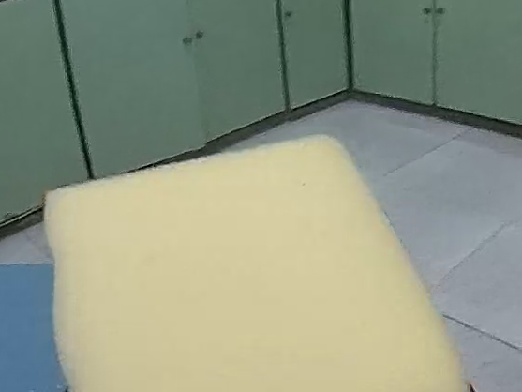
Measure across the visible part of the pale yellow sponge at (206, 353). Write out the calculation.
True size ~ 7.8 cm
Opposite edges: (69, 382), (433, 306)
Size in the image = sqrt((433 - 69)**2 + (382 - 306)**2) = 372 px
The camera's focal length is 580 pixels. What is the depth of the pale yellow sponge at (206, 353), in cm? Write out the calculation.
Depth = focal length * true size / size in the image = 580 * 7.8 / 372 = 12.2 cm
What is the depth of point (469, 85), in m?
2.196
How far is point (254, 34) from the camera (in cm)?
217.6
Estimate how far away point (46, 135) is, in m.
1.745
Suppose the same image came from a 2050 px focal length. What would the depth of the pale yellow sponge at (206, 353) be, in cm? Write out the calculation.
Depth = focal length * true size / size in the image = 2050 * 7.8 / 372 = 43.0 cm
